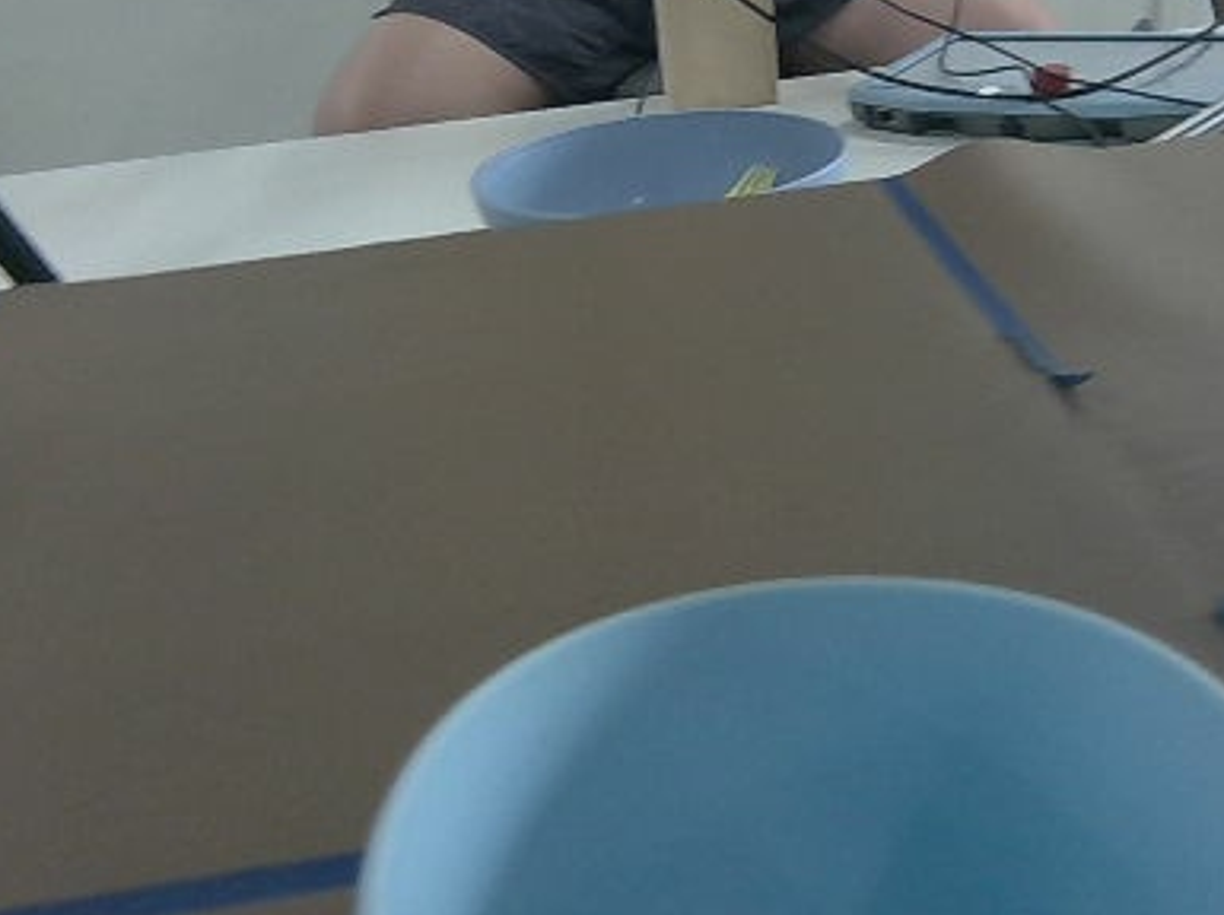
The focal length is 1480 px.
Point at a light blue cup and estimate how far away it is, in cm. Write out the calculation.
Location: (666, 160)
Edges: (471, 183), (840, 136)
Span in pixels = √((840 - 471)² + (183 - 136)²) = 372 px
Actual span ≈ 19.7 cm
Depth = focal length · actual span / span in pixels = 1480 · 19.7 / 372 = 78.4 cm
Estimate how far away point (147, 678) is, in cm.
35.2
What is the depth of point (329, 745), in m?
0.32
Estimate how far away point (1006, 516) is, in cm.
38.6
